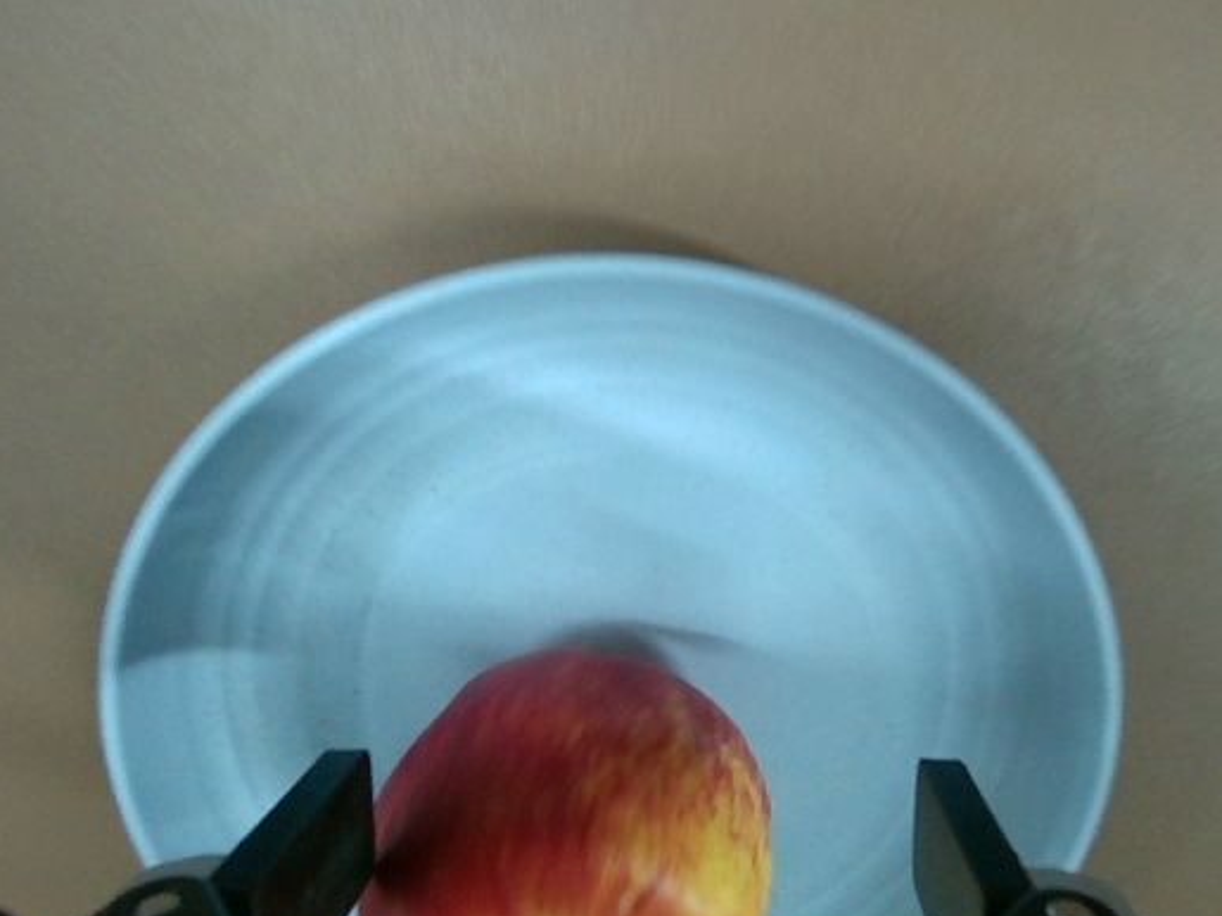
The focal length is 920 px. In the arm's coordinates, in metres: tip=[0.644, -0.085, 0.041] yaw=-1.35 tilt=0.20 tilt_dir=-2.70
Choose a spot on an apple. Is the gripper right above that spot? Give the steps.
Apple: pixel (577, 867)
Where the gripper would land: (645, 811)
Gap right in the image ≈ -0.009 m
Gap up in the image ≈ 0.015 m (measured in the arm's xy plane; from this camera angle, the point appears below the landing spot)
Image right, in the arm's axes = (cos(yaw), sin(yaw)) = (cos(-1.35), sin(-1.35)) = (0.219, -0.976)
Image up, in the arm's axes = (-sin(yaw), cos(yaw)) = (0.976, 0.219)
Move = gap right × image right + gap up × image up = -0.009 × (0.219, -0.976) + 0.015 × (0.976, 0.219) = (0.013, 0.012) m
New position = tip + move = (0.644, -0.085) + (0.013, 0.012) = (0.657, -0.073) m
Distance to move = √(0.013² + 0.012²) = 0.018 m
Lined up (within 0.02 m)? 0.018 < 0.02, so yes
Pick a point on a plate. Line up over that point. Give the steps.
Plate: pixel (686, 454)
Where the gripper would land: (645, 811)
Gap right in the image ≈ 0.010 m
Gap up in the image ≈ 0.056 m
Image right, in the arm's axes = (cos(yaw), sin(yaw)) = (cos(-1.35), sin(-1.35)) = (0.219, -0.976)
Image up, in the arm's axes = (-sin(yaw), cos(yaw)) = (0.976, 0.219)
Move = gap right × image right + gap up × image up = 0.010 × (0.219, -0.976) + 0.056 × (0.976, 0.219) = (0.057, 0.003) m
New position = tip + move = (0.644, -0.085) + (0.057, 0.003) = (0.701, -0.082) m
Distance to move = √(0.057² + 0.003²) = 0.057 m
Lined up before moving (within 0.02 m)? 0.057 ≥ 0.02, so no
